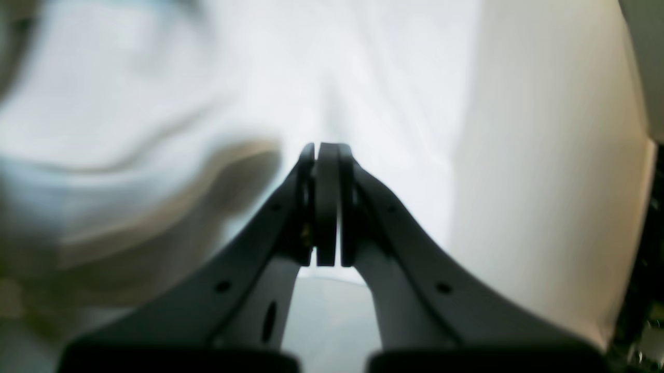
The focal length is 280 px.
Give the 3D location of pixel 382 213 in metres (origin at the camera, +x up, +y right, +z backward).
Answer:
(-0.008, 0.014, -0.080)

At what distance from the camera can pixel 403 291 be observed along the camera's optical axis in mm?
63

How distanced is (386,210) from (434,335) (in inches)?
1.42

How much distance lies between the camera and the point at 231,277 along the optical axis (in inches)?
2.37

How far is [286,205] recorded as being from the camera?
8.5 centimetres

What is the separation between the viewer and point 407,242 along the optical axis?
70 millimetres

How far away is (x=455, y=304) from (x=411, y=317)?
1.1 cm

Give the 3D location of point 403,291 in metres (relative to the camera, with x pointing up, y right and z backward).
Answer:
(-0.023, 0.016, -0.063)

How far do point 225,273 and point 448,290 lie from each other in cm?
4.7

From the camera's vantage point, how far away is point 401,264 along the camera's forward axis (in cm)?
6.4

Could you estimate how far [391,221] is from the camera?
0.077 m

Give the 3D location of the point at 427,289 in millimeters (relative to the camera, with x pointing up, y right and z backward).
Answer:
(-21, 19, -57)

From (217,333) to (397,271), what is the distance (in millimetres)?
39

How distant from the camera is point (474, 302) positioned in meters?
0.055

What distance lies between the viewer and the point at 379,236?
75 mm

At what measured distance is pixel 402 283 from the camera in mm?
63
